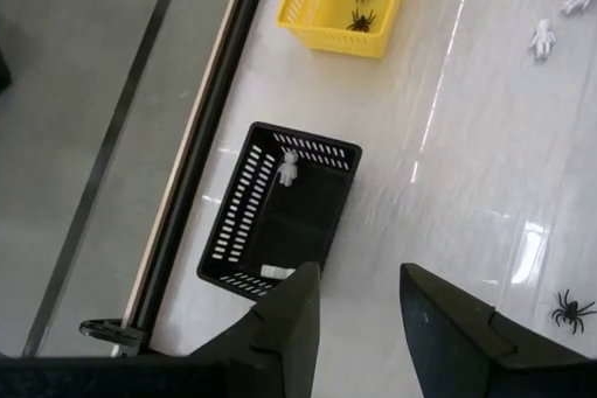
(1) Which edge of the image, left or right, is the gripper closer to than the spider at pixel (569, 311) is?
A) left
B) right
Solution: A)
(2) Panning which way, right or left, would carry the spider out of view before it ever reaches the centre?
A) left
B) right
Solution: A)
